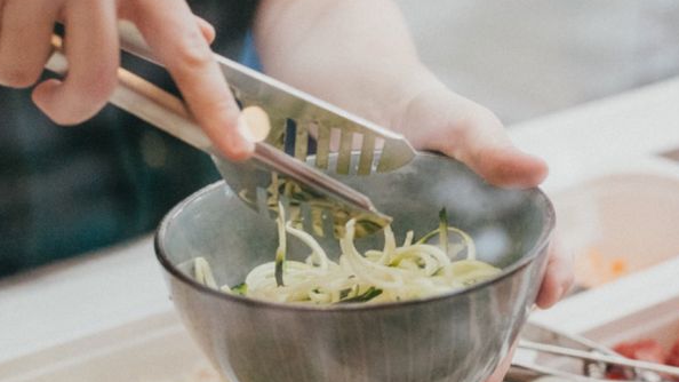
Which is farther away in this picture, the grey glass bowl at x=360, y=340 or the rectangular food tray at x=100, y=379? rectangular food tray
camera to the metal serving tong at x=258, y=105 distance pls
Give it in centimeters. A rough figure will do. 65
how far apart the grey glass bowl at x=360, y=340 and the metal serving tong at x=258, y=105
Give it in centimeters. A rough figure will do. 10
